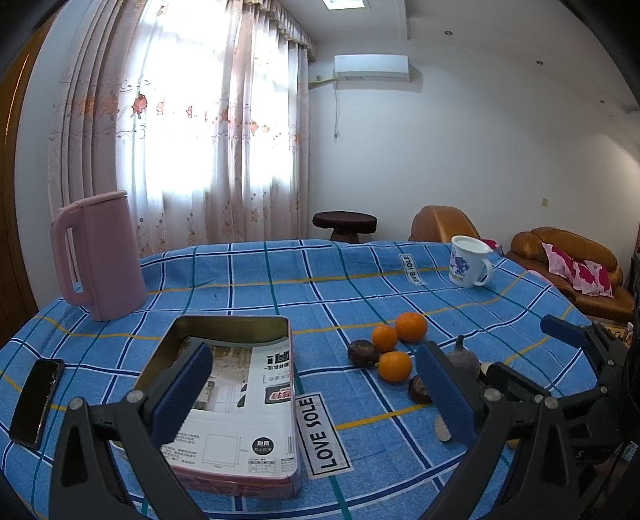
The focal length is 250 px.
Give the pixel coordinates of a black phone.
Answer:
(37,402)

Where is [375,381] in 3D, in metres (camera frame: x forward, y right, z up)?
(0.245, 0.063, -0.135)

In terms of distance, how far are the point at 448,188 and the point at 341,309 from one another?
246.3cm

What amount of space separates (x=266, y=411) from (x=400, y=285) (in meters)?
0.375

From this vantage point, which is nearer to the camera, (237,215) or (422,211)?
(237,215)

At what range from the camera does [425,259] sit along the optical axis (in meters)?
0.552

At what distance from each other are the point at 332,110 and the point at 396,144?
0.808m

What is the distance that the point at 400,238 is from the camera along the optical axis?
258.3 centimetres

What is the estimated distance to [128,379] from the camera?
0.650ft

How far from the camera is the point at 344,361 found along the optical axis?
10.95 inches

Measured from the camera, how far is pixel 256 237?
1862 mm

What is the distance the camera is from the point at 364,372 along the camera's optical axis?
25.9 centimetres

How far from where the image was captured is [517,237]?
2.047m

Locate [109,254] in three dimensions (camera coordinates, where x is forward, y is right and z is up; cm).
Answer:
(29.6, -34.9, 1.5)

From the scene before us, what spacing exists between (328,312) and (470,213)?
2564 mm

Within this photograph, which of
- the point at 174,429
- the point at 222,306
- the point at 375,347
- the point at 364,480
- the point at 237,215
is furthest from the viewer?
the point at 237,215

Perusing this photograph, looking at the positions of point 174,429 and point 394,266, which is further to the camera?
point 394,266

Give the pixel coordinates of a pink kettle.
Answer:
(99,255)

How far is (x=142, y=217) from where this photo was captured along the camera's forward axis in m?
0.874
